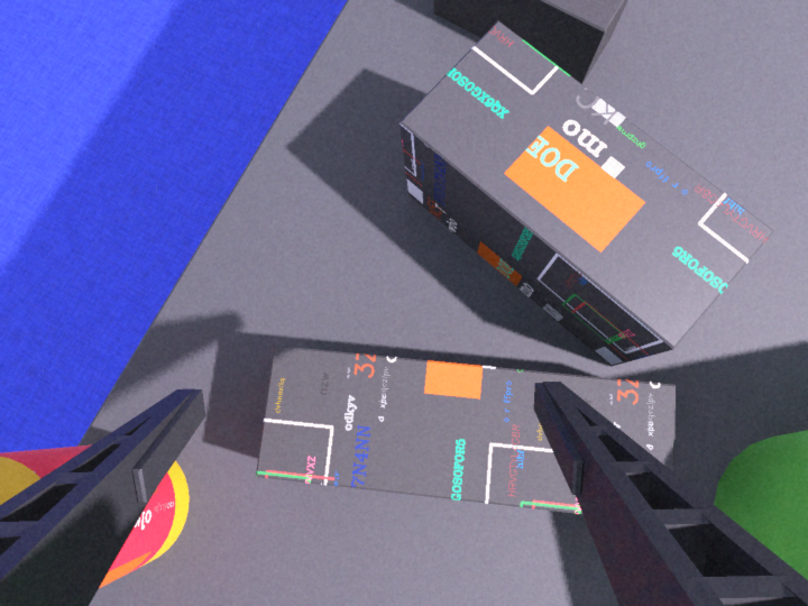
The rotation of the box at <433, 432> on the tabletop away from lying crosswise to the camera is 6 degrees.
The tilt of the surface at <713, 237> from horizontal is 0 degrees.
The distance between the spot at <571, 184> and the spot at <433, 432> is 11.0 cm.
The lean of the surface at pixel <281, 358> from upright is 90 degrees.
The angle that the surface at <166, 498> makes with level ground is 90 degrees.
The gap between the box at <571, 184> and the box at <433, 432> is 1.0 cm.
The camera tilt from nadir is 11 degrees.
